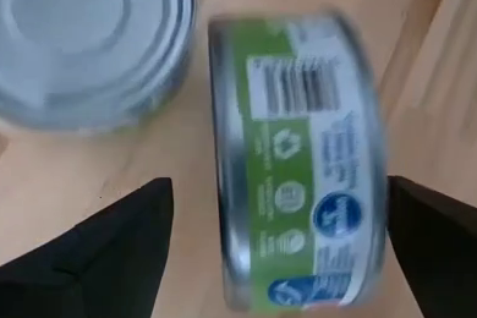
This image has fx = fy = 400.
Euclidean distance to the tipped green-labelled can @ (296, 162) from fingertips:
33 millimeters.
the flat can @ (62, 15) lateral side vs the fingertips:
Left.
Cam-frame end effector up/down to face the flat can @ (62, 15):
Up.
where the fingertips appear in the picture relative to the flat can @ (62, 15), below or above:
Below.
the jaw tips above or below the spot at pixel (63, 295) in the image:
Above.
